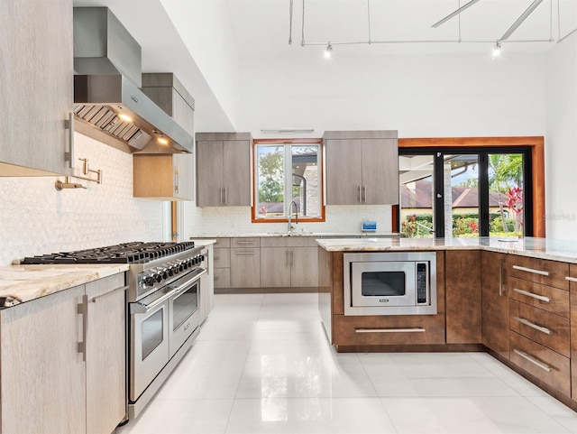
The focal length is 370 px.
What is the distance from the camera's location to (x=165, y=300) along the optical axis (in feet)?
8.00

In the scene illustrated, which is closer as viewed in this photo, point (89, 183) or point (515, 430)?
point (515, 430)

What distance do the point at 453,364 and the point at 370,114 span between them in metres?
4.33

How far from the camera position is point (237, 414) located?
2.14m

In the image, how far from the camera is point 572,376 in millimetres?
2072

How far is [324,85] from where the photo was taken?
612cm

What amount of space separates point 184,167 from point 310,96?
10.0ft

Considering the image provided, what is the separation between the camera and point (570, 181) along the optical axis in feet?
18.3

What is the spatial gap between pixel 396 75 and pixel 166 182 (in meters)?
4.43

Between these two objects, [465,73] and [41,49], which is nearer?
[41,49]

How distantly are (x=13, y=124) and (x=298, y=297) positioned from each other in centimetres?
441

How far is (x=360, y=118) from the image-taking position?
6.11m

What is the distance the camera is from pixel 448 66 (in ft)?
20.0

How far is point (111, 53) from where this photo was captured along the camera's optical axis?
7.90 ft

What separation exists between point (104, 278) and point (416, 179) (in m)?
5.55

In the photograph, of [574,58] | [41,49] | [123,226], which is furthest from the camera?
[574,58]

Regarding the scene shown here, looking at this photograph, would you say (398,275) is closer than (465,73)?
Yes

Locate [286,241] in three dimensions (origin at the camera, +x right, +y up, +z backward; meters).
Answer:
(-0.03, -0.36, -5.54)

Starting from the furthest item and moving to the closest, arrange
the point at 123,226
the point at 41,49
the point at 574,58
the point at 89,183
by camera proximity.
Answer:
the point at 574,58 > the point at 123,226 > the point at 89,183 > the point at 41,49

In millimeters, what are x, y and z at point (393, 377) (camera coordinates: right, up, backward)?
(735, -1123, -2590)

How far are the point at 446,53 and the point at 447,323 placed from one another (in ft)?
16.0

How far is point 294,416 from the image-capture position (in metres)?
2.11

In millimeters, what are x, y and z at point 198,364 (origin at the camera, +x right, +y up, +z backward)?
(-697, -1149, -2877)
